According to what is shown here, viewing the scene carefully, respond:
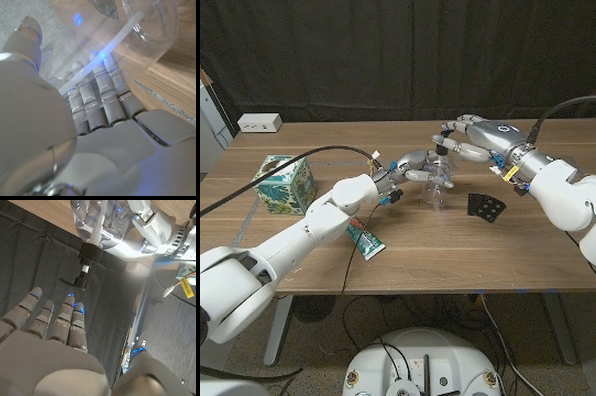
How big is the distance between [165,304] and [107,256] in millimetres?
1546

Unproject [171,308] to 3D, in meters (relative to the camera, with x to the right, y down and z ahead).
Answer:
(0.892, 0.134, 2.083)

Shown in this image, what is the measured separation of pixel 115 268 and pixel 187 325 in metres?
1.403

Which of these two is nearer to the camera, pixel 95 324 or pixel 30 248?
pixel 30 248

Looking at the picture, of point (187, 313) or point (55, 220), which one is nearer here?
point (55, 220)

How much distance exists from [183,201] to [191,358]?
1807 millimetres

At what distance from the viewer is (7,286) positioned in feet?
1.742

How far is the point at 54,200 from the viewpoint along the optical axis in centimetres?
46.0

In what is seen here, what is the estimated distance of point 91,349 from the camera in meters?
0.903

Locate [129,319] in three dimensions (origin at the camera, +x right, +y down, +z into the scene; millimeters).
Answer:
(210, 141, 1097)

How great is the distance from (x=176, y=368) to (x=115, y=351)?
1184 millimetres

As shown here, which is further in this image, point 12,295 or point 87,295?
point 87,295

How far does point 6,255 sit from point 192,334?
199.2 cm

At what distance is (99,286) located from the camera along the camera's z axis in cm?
86.3

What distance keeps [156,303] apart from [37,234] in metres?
1.979

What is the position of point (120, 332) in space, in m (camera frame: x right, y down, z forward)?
(0.144, 0.221, 1.055)

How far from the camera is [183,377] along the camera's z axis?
1.803 m

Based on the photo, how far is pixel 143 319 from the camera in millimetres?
2328

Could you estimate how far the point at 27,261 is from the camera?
1.866 feet

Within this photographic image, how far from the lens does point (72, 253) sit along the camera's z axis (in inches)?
27.91

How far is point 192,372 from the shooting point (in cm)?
176.5

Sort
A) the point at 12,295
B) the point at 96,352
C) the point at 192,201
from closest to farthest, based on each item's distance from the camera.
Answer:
the point at 192,201 → the point at 12,295 → the point at 96,352

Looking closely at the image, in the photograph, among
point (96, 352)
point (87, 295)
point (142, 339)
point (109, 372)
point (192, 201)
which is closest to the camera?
point (192, 201)
